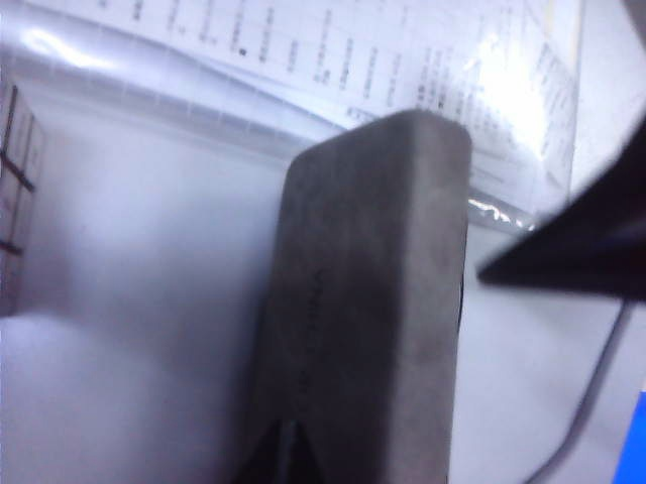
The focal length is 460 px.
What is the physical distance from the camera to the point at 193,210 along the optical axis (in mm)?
157

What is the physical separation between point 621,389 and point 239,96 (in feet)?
0.773

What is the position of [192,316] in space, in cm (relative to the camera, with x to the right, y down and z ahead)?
(-4.7, 2.5, 15.4)

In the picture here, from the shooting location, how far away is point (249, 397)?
0.160 m

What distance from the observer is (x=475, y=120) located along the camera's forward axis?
0.667ft

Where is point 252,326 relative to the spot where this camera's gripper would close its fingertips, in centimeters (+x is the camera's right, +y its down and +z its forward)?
(-1.9, -0.8, 6.7)

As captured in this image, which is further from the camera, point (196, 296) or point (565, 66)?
point (565, 66)

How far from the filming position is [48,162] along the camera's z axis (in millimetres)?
141

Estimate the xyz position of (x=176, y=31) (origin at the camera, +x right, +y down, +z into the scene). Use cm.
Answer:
(-5.1, -7.0, 15.1)

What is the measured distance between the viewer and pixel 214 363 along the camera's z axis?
0.513 ft

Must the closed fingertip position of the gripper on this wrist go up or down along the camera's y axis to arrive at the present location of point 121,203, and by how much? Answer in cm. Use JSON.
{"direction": "up", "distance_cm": 5.1}

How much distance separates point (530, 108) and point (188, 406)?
0.642 ft

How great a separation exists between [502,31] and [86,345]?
0.212 metres

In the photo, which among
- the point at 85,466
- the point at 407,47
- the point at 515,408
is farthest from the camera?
the point at 515,408

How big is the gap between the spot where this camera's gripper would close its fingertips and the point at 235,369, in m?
0.069

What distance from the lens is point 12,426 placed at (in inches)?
5.22

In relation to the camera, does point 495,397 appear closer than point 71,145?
No

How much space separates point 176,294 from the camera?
15.3 cm

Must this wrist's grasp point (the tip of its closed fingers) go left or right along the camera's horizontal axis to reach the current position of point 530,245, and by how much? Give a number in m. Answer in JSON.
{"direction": "right", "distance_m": 0.078}

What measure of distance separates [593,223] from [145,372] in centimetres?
15.0

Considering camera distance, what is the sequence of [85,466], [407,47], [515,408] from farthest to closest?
[515,408]
[407,47]
[85,466]

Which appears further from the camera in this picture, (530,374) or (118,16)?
(530,374)

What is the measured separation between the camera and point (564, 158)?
8.99 inches

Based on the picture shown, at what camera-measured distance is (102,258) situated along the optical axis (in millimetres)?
145

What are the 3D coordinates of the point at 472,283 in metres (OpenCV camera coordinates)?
(0.063, 0.018, 0.206)

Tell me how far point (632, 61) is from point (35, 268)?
11.96 inches

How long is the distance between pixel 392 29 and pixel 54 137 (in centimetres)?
13.0
